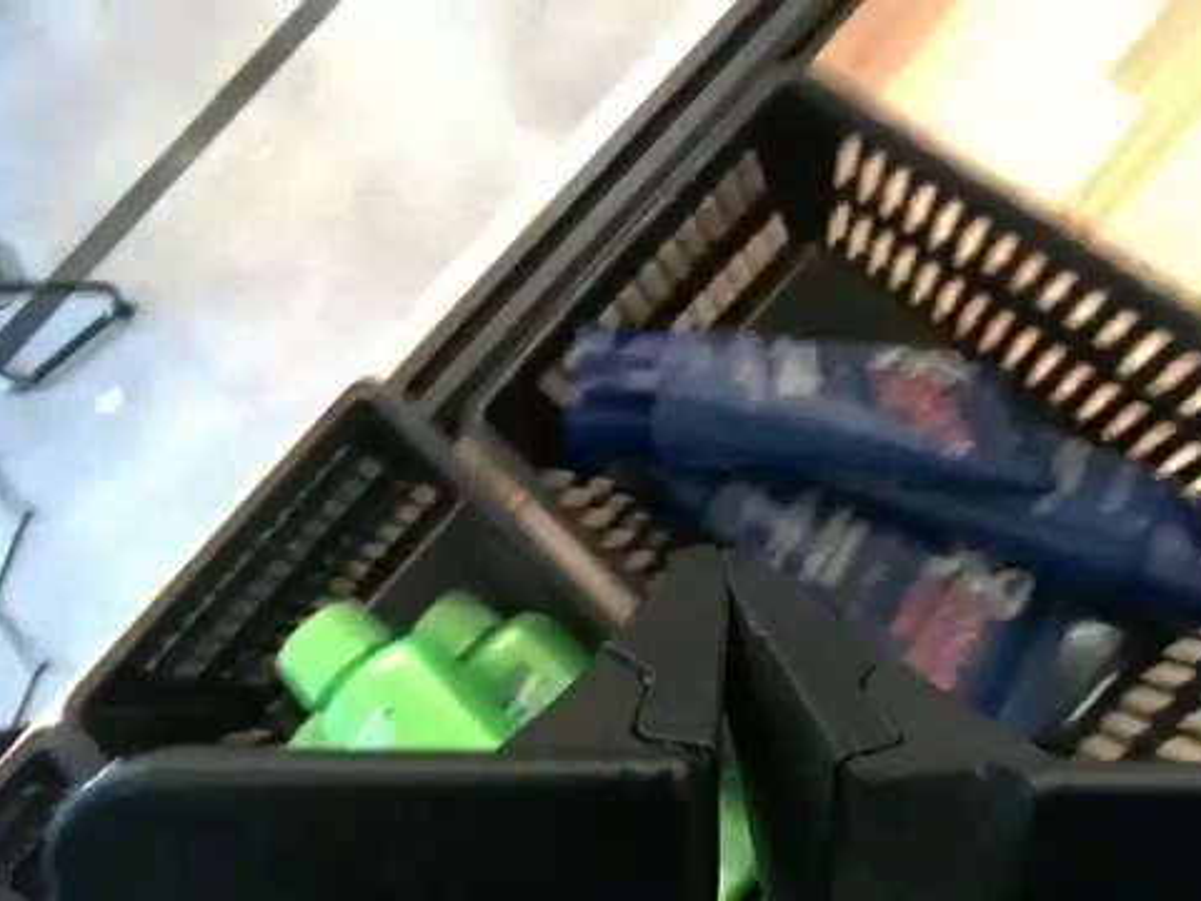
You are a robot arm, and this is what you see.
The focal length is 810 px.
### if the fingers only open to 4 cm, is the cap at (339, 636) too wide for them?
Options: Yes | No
No

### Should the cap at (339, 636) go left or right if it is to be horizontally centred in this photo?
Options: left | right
right

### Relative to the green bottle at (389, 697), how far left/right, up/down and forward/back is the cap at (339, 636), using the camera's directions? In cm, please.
left 1.4 cm; up 1.1 cm; forward 0.9 cm

